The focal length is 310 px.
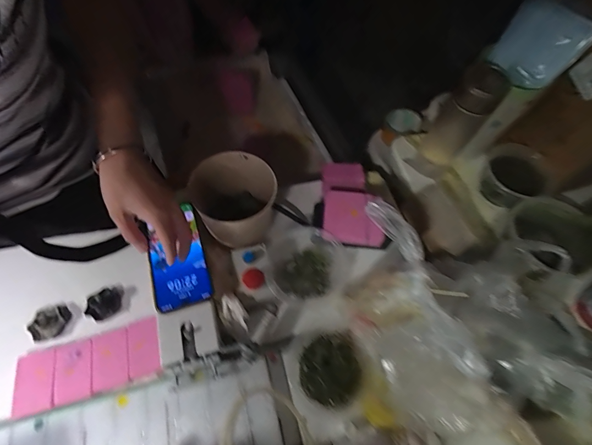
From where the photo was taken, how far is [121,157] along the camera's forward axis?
318 mm

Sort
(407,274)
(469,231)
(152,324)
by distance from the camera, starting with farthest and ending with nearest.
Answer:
(469,231)
(152,324)
(407,274)

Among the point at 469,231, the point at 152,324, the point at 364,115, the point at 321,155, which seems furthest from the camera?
the point at 364,115

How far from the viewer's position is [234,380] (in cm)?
41.1

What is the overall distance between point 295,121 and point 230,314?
1.726 ft

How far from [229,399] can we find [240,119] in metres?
0.643

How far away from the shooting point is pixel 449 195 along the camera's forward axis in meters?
0.569

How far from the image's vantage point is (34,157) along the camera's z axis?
30.1 centimetres

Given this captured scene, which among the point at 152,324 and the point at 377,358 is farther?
the point at 152,324

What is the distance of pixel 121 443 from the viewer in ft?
1.233

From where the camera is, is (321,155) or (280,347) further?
(321,155)

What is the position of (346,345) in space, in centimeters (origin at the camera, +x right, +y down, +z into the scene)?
(6.8, 16.4, 41.9)

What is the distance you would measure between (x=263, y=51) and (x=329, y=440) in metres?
0.877

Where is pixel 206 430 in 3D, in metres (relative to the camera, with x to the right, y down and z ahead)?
(-0.109, 0.252, 0.380)

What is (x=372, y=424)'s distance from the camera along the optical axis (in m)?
0.410

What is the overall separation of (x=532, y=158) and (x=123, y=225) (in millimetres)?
657

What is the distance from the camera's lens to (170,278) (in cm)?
42.3

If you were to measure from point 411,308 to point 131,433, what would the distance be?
370mm

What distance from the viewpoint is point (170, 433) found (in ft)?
1.248

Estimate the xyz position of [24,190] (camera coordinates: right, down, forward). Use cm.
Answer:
(-26.7, -3.1, 30.7)

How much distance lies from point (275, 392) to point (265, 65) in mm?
777

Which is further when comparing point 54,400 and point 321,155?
point 321,155

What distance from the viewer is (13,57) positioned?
0.166 meters
